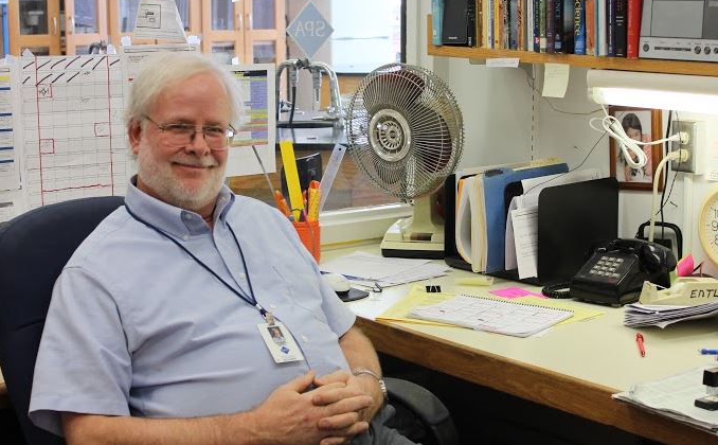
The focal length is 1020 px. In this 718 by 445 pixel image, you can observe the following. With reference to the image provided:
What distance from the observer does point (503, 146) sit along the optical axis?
3.09 metres

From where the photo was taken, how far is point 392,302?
2364 millimetres

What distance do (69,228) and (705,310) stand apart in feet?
4.13

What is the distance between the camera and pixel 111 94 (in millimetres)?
2427

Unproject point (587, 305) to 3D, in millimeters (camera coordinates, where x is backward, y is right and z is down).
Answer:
(-2307, 515, 188)

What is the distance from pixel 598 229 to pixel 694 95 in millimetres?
541

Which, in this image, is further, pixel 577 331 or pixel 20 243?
pixel 577 331

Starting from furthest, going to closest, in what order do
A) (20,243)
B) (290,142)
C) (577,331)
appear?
(290,142)
(577,331)
(20,243)

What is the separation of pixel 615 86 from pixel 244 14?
1206 millimetres

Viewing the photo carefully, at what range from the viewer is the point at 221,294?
182cm

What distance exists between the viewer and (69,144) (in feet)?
7.81

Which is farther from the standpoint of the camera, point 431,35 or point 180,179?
point 431,35

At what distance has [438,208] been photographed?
2.87 metres

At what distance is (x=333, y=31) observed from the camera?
10.0 feet

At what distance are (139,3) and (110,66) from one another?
0.68ft

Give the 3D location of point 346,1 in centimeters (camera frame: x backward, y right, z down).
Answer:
(-308, -4, -67)

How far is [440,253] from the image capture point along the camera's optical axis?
2781 millimetres

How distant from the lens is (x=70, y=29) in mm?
2727

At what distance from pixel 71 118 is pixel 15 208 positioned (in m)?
0.25

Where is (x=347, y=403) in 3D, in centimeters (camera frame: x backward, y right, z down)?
(-175, -2, 31)

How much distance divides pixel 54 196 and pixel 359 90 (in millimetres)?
848

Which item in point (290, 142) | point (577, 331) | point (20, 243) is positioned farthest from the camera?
point (290, 142)

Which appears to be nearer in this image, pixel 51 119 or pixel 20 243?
pixel 20 243
